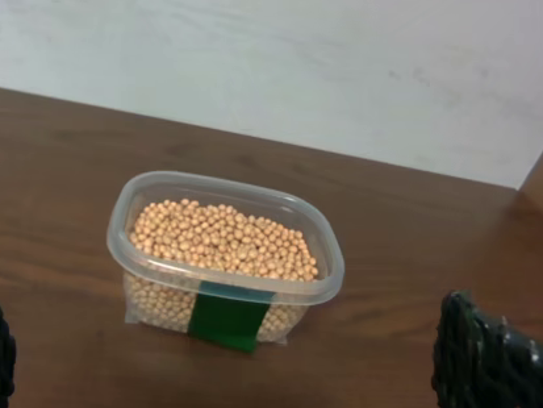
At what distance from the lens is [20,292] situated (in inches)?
11.09

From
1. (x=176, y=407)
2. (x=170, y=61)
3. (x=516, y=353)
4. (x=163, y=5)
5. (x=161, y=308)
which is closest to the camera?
(x=516, y=353)

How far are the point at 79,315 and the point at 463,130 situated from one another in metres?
0.598

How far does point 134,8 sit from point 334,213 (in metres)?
0.351

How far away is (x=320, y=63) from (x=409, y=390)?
1.373 feet

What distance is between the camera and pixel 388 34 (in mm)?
579

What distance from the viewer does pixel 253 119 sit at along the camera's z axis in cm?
61.2

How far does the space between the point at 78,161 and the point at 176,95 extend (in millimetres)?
185

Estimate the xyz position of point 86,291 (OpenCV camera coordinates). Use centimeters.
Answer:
(-13.7, 6.5, 30.0)

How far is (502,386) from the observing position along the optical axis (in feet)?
0.250

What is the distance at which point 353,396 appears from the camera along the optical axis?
0.295 m

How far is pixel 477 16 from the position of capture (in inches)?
23.02

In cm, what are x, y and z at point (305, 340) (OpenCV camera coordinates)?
(2.4, 10.1, 32.5)

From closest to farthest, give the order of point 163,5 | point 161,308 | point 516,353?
point 516,353
point 161,308
point 163,5

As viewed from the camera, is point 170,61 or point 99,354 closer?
point 99,354

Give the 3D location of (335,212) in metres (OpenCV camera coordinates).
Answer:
(0.071, 0.009, 0.500)

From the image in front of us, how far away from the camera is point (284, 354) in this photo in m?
0.308

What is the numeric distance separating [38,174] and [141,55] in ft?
0.734

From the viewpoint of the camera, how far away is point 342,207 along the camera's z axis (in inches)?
20.35

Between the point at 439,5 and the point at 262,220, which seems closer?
the point at 262,220

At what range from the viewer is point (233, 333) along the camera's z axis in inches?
11.39

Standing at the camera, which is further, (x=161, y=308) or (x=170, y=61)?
(x=170, y=61)

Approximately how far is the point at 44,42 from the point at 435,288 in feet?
1.764
